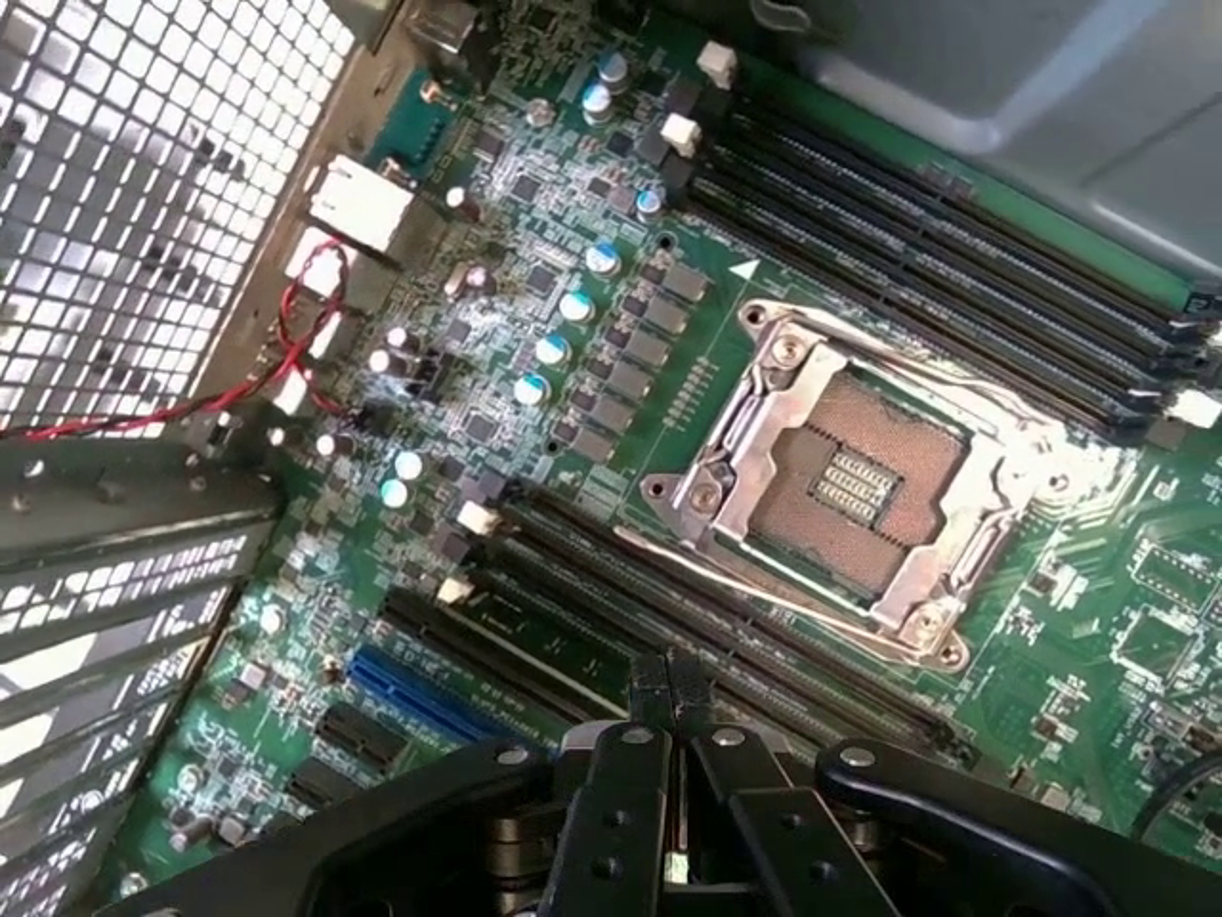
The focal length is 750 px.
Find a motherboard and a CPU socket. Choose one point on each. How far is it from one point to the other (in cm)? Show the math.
Motherboard: pixel (791, 402), depth ≈ 20.1 cm
CPU socket: pixel (860, 482), depth ≈ 20.8 cm
Difference in the image plane ≈ 3.0 cm
Depth difference = 20.8 - 20.1 = 0.7 cm
Total distance = √(difference in the image plane² + depth difference²) = √(3.0² + 0.7²) = 3.1 cm
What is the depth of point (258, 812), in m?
0.232
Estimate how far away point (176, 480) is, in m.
0.197
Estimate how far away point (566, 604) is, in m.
0.213
